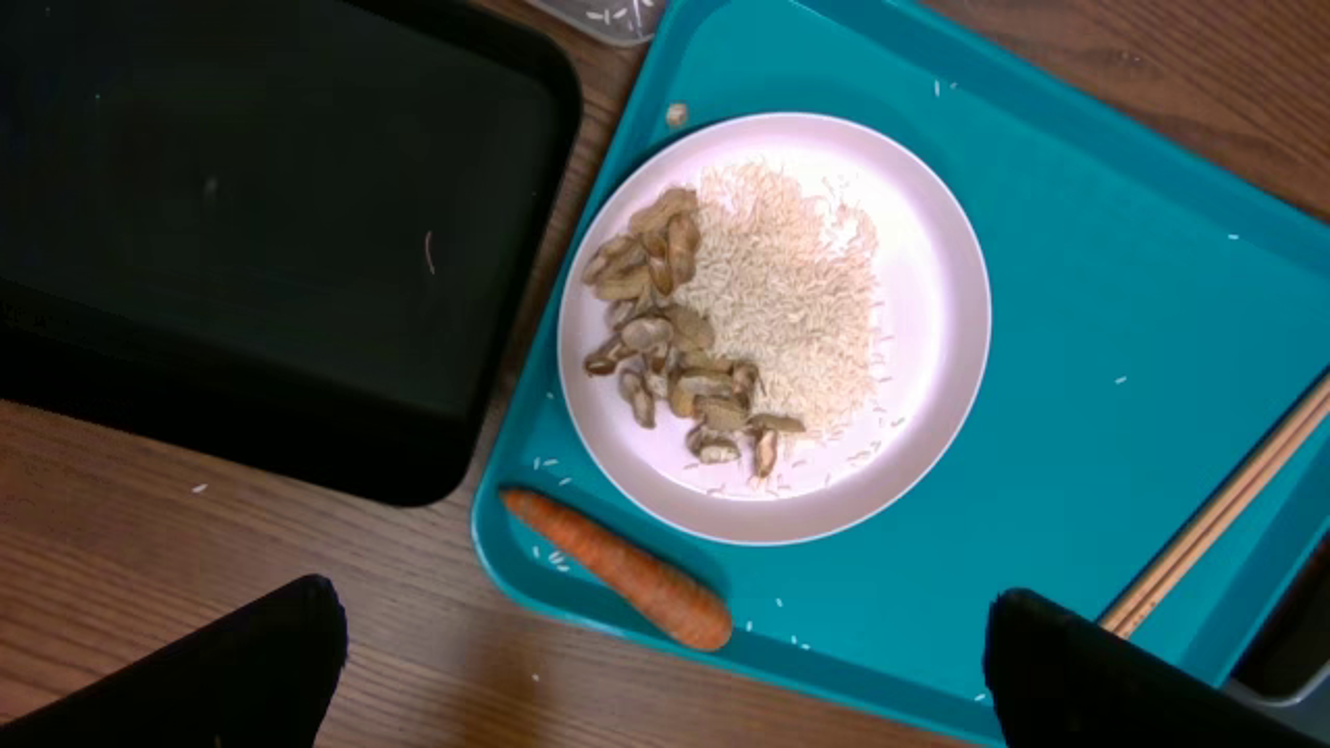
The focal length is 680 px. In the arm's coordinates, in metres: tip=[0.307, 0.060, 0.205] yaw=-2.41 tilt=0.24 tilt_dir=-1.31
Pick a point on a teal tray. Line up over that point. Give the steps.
Teal tray: pixel (1160, 269)
Where the gripper would land: (611, 342)
Offset right in the picture: about 0.259 m
Offset up in the picture: about 0.032 m
Picture right, in the arm's axes = (cos(yaw), sin(yaw)) = (cos(-2.41), sin(-2.41)) = (-0.744, -0.668)
Picture up, in the arm's axes = (-sin(yaw), cos(yaw)) = (0.668, -0.744)
Move = offset right * picture right + offset up * picture up = 0.259 * (-0.744, -0.668) + 0.032 * (0.668, -0.744) = (-0.171, -0.197) m
Goal = tip + move = (0.307, 0.060) + (-0.171, -0.197) = (0.136, -0.137) m
Length of the move = sqrt((-0.171)^2 + (-0.197)^2) = 0.261 m
Lined up to begin with (within 0.02 m)? 0.261 >= 0.02, so no
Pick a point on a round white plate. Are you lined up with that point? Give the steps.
Round white plate: pixel (842, 476)
Where the gripper would land: (611, 342)
Offset right in the picture: about 0.109 m
Offset up in the picture: about -0.067 m
Picture right, in the arm's axes = (cos(yaw), sin(yaw)) = (cos(-2.41), sin(-2.41)) = (-0.744, -0.668)
Picture up, in the arm's axes = (-sin(yaw), cos(yaw)) = (0.668, -0.744)
Move = offset right * picture right + offset up * picture up = 0.109 * (-0.744, -0.668) + (-0.067) * (0.668, -0.744) = (-0.126, -0.023) m
Goal = tip + move = (0.307, 0.060) + (-0.126, -0.023) = (0.181, 0.037) m
Length of the move = sqrt((-0.126)^2 + (-0.023)^2) = 0.128 m
Lined up (within 0.02 m)? 0.128 >= 0.02, so no
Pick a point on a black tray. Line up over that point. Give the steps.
Black tray: pixel (252, 142)
Where the gripper would land: (611, 342)
Offset right in the picture: about -0.140 m
Offset up in the picture: about 0.080 m
Picture right, in the arm's axes = (cos(yaw), sin(yaw)) = (cos(-2.41), sin(-2.41)) = (-0.744, -0.668)
Picture up, in the arm's axes = (-sin(yaw), cos(yaw)) = (0.668, -0.744)
Move = offset right * picture right + offset up * picture up = -0.140 * (-0.744, -0.668) + 0.080 * (0.668, -0.744) = (0.158, 0.034) m
Goal = tip + move = (0.307, 0.060) + (0.158, 0.034) = (0.465, 0.094) m
Length of the move = sqrt(0.158^2 + 0.034^2) = 0.162 m
Lined up to begin with (within 0.02 m)? 0.162 >= 0.02, so no
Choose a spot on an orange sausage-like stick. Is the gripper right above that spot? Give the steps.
Orange sausage-like stick: pixel (680, 605)
Where the gripper would land: (611, 342)
Offset right in the picture: about 0.029 m
Offset up in the picture: about -0.120 m
Picture right, in the arm's axes = (cos(yaw), sin(yaw)) = (cos(-2.41), sin(-2.41)) = (-0.744, -0.668)
Picture up, in the arm's axes = (-sin(yaw), cos(yaw)) = (0.668, -0.744)
Move = offset right * picture right + offset up * picture up = 0.029 * (-0.744, -0.668) + (-0.120) * (0.668, -0.744) = (-0.102, 0.070) m
Goal = tip + move = (0.307, 0.060) + (-0.102, 0.070) = (0.205, 0.130) m
Length of the move = sqrt((-0.102)^2 + 0.070^2) = 0.124 m
Lined up (within 0.02 m)? 0.124 >= 0.02, so no
